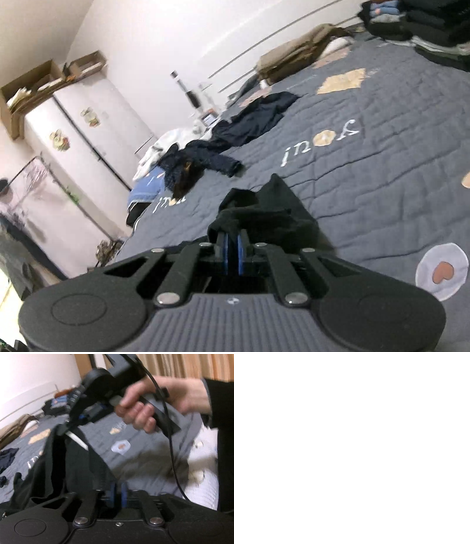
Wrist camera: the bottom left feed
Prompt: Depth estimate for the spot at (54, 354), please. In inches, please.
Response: 61 in.

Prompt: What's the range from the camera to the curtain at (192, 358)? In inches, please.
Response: 36 in.

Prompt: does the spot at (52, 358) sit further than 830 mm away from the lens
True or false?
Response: True.

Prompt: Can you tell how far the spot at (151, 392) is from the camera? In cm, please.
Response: 17 cm.

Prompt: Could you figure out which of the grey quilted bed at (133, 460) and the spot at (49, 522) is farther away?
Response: The grey quilted bed at (133, 460).

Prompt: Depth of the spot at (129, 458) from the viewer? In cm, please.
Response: 35 cm.

